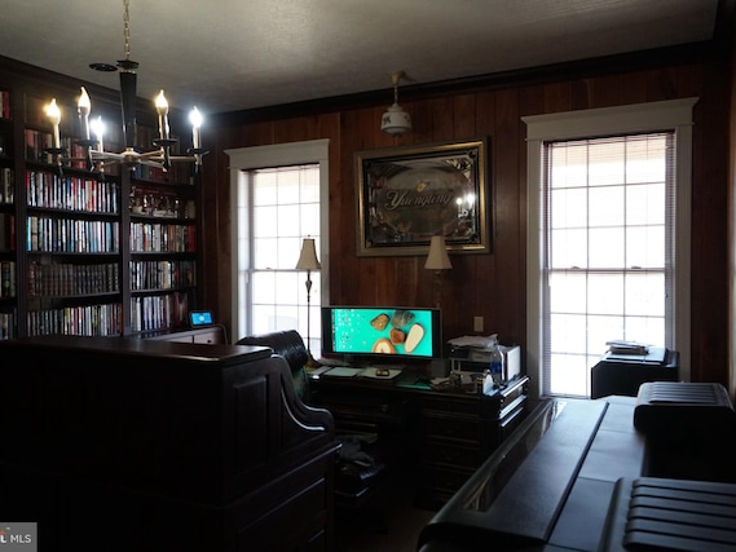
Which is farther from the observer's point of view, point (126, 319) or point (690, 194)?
point (126, 319)

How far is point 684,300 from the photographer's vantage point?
3.40 metres

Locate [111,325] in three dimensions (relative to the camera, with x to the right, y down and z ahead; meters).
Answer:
(-1.95, 0.37, 4.31)

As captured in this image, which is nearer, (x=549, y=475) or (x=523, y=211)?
(x=549, y=475)

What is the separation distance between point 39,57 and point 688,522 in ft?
13.1

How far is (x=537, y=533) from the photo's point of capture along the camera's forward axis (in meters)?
0.84

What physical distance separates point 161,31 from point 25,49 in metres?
0.94

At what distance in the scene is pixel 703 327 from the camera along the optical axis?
3.37 metres

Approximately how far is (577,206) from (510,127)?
0.69 meters

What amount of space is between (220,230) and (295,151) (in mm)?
990

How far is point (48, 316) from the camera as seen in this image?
3.86 metres

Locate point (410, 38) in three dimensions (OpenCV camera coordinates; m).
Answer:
(0.24, -1.33, 3.20)

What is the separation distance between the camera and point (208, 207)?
16.3ft

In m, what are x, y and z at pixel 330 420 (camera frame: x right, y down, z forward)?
(-0.14, 0.55, 2.16)

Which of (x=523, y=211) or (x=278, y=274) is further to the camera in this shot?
(x=278, y=274)

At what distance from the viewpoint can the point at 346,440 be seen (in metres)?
3.39

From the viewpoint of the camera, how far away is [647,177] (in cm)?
353

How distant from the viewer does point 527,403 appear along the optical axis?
3.77 m

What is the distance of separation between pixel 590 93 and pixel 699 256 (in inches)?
47.0

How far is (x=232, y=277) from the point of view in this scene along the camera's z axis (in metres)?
4.87

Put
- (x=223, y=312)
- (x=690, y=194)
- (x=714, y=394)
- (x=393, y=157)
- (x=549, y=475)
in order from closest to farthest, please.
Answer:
(x=549, y=475) < (x=714, y=394) < (x=690, y=194) < (x=393, y=157) < (x=223, y=312)

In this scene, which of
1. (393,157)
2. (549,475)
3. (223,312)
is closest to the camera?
(549,475)

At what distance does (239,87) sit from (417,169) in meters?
1.40
